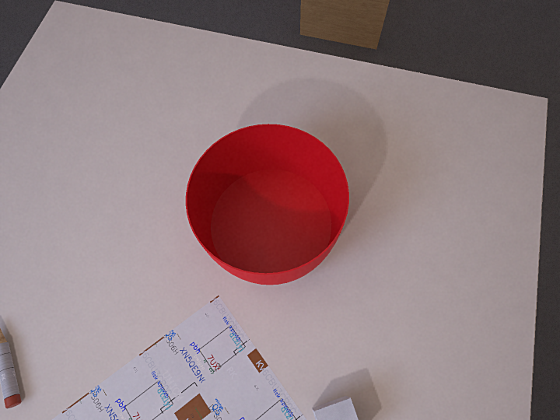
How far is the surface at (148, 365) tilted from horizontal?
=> Approximately 0°
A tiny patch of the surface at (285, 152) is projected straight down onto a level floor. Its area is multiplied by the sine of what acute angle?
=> Approximately 6°
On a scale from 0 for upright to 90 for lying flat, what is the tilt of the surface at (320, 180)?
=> Approximately 10°
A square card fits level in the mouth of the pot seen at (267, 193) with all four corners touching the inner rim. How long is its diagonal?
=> Approximately 19.7cm
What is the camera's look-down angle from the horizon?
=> Approximately 69°
